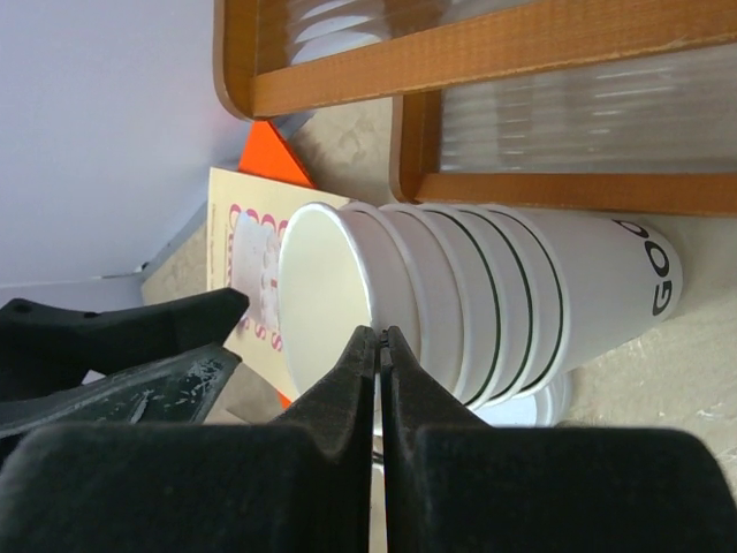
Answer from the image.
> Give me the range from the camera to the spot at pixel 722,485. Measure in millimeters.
31 millimeters from the camera.
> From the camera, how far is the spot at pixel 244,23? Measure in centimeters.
25.8 centimeters.
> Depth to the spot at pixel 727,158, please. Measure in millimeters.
It's roughly 246 millimeters from the lens.
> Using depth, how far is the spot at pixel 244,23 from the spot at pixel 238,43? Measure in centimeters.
The distance is about 1.1 centimeters.
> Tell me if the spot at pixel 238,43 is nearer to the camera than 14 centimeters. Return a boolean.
False
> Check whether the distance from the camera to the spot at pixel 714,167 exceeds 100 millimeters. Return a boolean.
True
